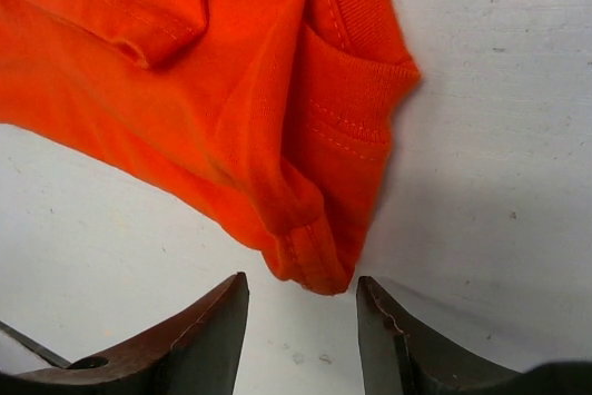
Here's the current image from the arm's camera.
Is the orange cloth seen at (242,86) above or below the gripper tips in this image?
above

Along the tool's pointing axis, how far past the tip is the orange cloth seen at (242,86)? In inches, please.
1.2

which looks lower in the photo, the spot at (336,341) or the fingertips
the spot at (336,341)

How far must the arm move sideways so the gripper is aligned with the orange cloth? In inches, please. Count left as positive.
+0.6

